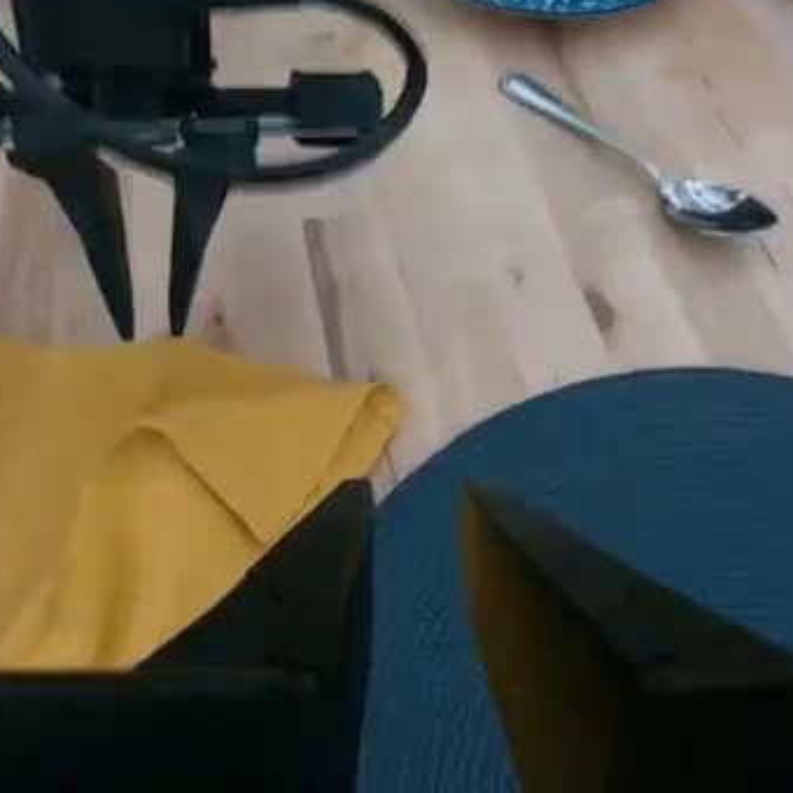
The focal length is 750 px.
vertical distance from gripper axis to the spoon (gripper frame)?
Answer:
You need 0.3 centimetres up.
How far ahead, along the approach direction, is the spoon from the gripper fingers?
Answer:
Approx. 29.9 centimetres.
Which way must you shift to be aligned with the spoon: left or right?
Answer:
Looks like right.
